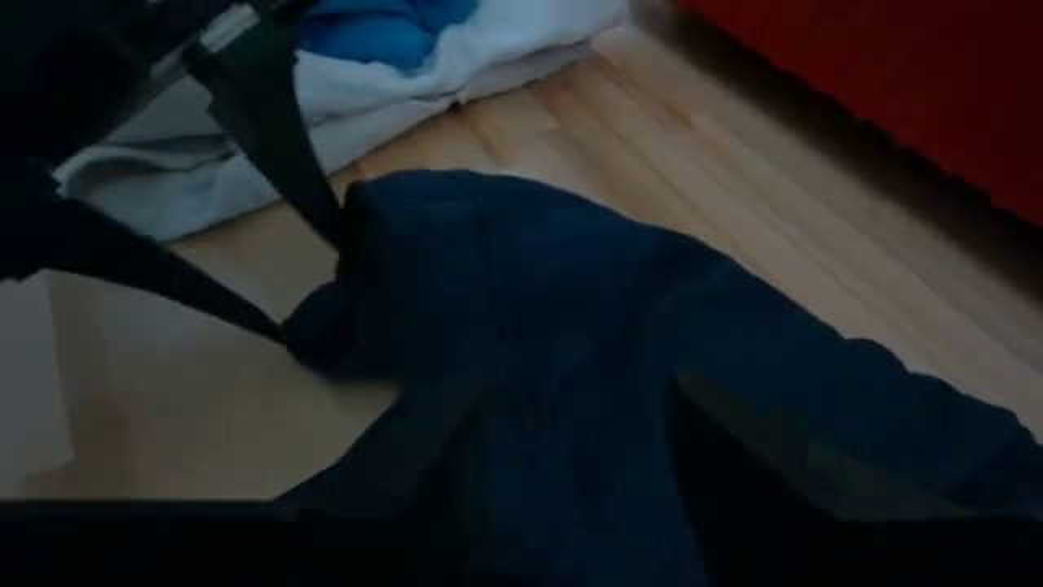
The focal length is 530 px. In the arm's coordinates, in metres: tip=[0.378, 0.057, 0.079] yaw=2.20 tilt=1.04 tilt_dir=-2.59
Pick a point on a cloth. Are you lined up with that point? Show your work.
Cloth: at (168, 178)
Spot straight below the gripper: (522, 516)
Error right in the picture ≈ -0.163 m
Error up in the picture ≈ 0.137 m
Picture right, in the arm's axes = (cos(yaw), sin(yaw)) = (cos(2.20), sin(2.20)) = (-0.589, 0.808)
Picture up, in the arm's axes = (-sin(yaw), cos(yaw)) = (-0.808, -0.589)
Move = error right × picture right + error up × picture up = -0.163 × (-0.589, 0.808) + 0.137 × (-0.808, -0.589) = (-0.015, -0.212) m
Goal = tip + move = (0.378, 0.057) + (-0.015, -0.212) = (0.363, -0.155) m
Distance to move = √((-0.015)² + (-0.212)²) = 0.213 m
Lined up (within 0.02 m)? 0.213 ≥ 0.02, so no
